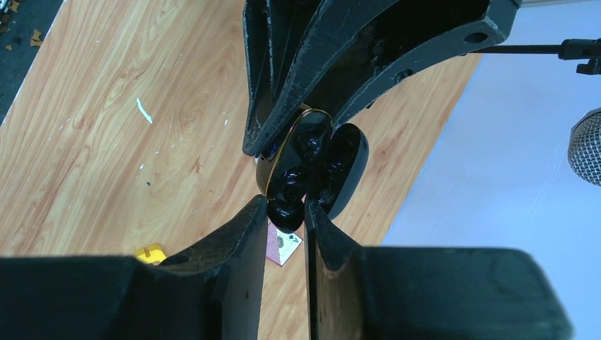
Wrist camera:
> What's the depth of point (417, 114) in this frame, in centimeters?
Point (417, 114) sits about 66.2 centimeters away.
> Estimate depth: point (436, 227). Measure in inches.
That's 26.2 inches.
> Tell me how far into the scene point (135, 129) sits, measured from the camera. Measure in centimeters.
The depth is 37.4 centimeters.
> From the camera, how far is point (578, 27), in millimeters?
The depth is 613 millimeters.
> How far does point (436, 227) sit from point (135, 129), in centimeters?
I get 61.3 centimeters.
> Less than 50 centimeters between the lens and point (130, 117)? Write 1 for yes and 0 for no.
1
